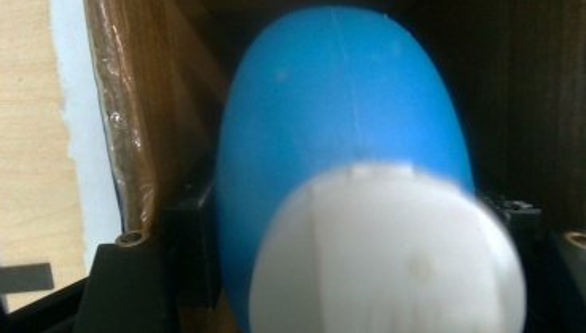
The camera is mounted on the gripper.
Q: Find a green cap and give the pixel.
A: no green cap visible
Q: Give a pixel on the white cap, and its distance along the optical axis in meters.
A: (389,263), 0.05 m
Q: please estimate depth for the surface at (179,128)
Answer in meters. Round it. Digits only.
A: 0.08
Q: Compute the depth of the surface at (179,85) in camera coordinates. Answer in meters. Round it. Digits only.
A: 0.10
